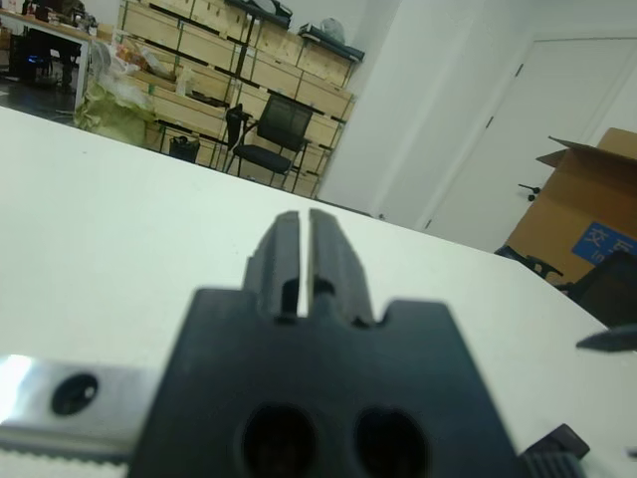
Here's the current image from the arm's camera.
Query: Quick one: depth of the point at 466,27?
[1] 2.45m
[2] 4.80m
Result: [1] 2.45m
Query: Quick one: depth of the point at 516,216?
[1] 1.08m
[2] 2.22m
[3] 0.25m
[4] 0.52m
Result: [2] 2.22m
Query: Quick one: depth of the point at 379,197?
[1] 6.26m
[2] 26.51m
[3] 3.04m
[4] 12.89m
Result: [3] 3.04m
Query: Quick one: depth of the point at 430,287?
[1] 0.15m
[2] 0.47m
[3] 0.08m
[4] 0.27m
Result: [2] 0.47m
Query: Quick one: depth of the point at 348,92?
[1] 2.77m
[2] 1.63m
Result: [1] 2.77m
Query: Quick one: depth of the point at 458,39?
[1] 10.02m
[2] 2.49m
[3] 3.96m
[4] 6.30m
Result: [2] 2.49m
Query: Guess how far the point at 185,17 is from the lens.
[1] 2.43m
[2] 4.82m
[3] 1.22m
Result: [1] 2.43m
